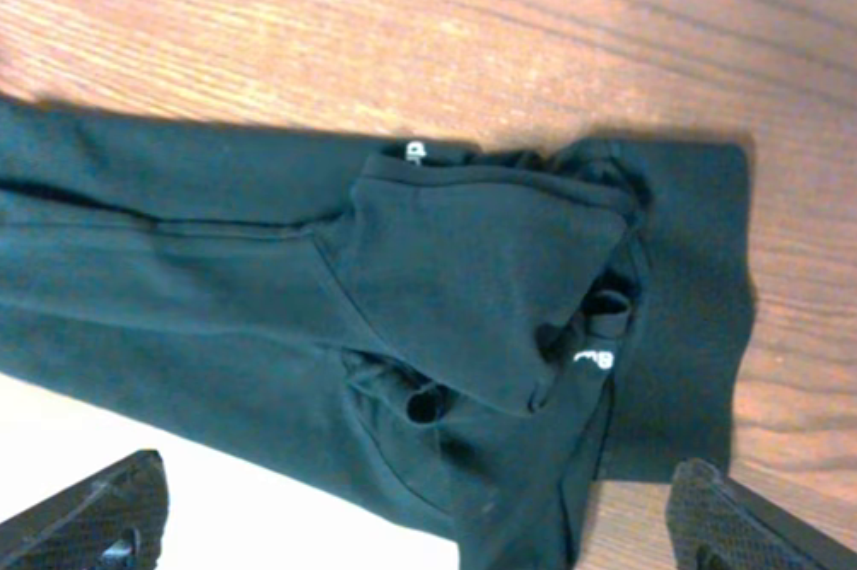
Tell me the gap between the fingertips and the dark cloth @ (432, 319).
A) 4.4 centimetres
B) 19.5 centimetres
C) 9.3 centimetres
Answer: B
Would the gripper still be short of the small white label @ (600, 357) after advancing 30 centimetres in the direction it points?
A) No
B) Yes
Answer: A
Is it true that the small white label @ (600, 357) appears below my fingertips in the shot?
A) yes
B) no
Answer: B
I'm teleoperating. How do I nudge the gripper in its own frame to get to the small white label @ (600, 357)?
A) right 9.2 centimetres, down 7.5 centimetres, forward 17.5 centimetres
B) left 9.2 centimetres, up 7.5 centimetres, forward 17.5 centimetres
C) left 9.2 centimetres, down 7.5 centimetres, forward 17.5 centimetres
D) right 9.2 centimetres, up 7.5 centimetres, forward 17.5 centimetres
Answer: A
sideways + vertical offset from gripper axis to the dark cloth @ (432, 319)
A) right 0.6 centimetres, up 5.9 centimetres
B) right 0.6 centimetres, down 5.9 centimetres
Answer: B
